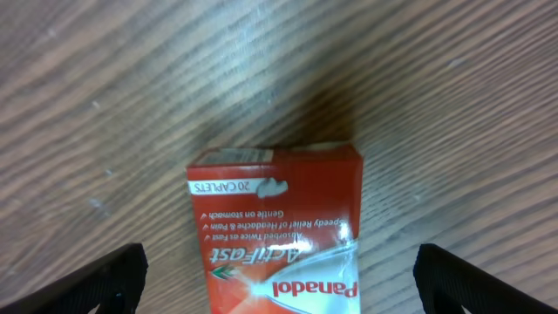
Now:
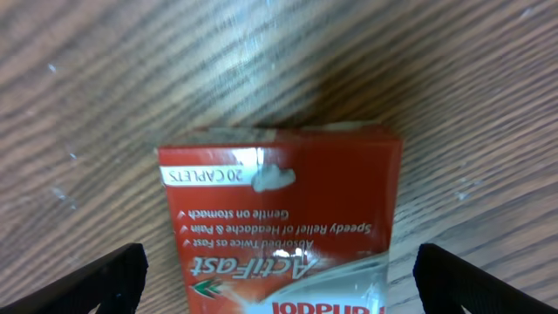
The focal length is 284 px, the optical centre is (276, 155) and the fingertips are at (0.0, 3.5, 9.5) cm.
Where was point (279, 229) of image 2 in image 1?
[277, 225]
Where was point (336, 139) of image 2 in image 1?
[316, 159]
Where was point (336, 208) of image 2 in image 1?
[318, 208]
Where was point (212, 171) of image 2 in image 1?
[227, 183]
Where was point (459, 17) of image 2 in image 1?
[405, 65]
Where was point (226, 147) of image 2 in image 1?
[237, 166]
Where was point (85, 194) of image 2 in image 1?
[117, 202]
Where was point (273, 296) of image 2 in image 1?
[273, 276]
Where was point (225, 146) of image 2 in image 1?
[236, 164]
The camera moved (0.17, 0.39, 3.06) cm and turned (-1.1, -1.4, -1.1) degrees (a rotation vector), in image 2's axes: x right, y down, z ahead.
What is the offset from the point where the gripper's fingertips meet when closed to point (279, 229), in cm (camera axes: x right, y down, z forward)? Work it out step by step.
In image 1: (277, 225)
Lens distortion: small
With the camera's turn undone = (277, 225) rotated by (1.1, 1.4, 1.1) degrees = (283, 219)
Shift in y = 219 - 229 = -10 px
Pixels from centre = 219 - 155 = 64 px
Depth = (focal length * move down - pixels from centre * move ahead) / shift = (284 * 0.39 - 64 * 3.06) / (-10) = (110.76 - 195.84) / (-10) = -85.08 / (-10) = 8.5 cm
Right of the camera = (x - centre x) * depth / focal length = (279 - 276) * 8.5 / 284 = 0.1 cm
Down from the camera = (y - centre y) * depth / focal length = (229 - 155) * 8.5 / 284 = 2.2 cm
Offset = (right, down, depth) - fingertips = (0.1, 2.2, 8.5) - (0.0, 3.5, 9.5) = (0.1, -1.3, -1.0) cm
Between the fingers? maybe
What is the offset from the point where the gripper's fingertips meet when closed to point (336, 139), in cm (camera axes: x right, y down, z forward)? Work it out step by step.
In image 1: (316, 159)
Lens distortion: small
With the camera's turn undone = (316, 159) rotated by (1.1, 1.4, 1.1) degrees = (323, 154)
Shift in y = 154 - 139 = 15 px
Pixels from centre = 154 - 155 = -1 px
Depth = (focal length * move down - pixels from centre * move ahead) / shift = (284 * 0.39 - (-1) * 3.06) / 15 = (110.76 - (-3.06)) / 15 = 113.82 / 15 = 7.6 cm
Right of the camera = (x - centre x) * depth / focal length = (336 - 276) * 7.6 / 284 = 1.6 cm
Down from the camera = (y - centre y) * depth / focal length = (139 - 155) * 7.6 / 284 = -0.4 cm
Offset = (right, down, depth) - fingertips = (1.6, -0.4, 7.6) - (0.0, 3.5, 9.5) = (1.6, -3.9, -1.9) cm
Between the fingers? no
